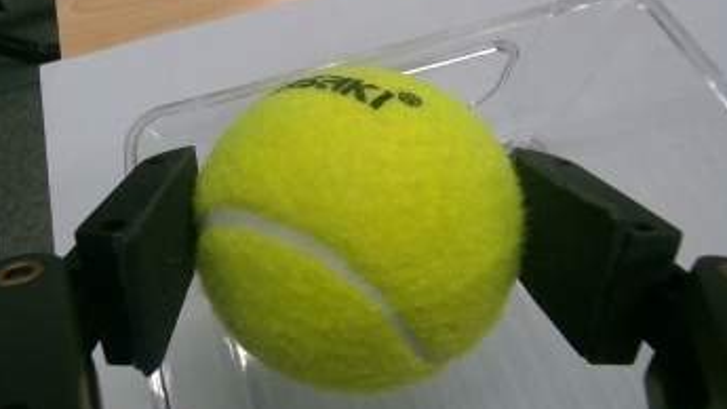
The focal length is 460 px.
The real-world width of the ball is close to 0.07 m.
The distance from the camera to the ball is 0.08 m.
